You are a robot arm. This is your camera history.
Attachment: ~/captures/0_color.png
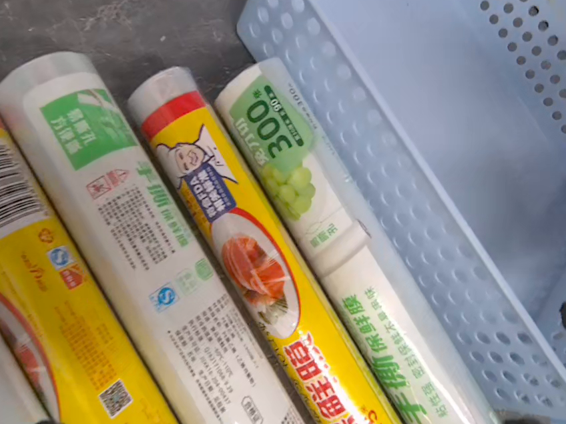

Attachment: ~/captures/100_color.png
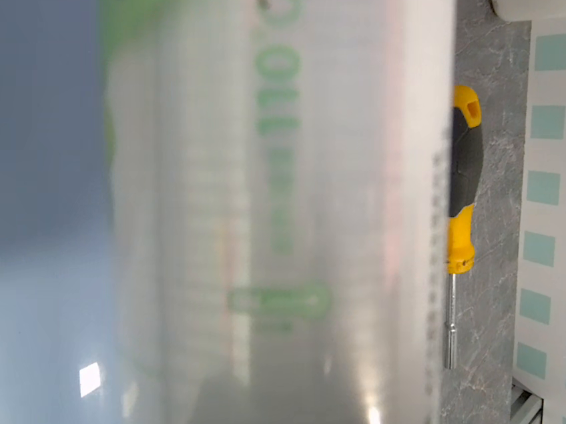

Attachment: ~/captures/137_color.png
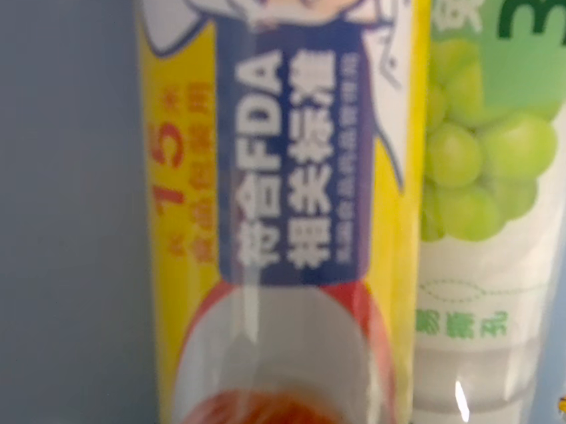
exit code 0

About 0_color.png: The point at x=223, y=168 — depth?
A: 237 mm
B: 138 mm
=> A
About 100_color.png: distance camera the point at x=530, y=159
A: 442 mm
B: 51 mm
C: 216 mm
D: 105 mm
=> A
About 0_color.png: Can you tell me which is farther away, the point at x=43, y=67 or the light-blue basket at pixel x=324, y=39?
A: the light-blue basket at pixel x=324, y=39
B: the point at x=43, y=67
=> A
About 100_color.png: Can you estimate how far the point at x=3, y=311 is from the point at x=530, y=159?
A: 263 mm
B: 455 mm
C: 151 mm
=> B
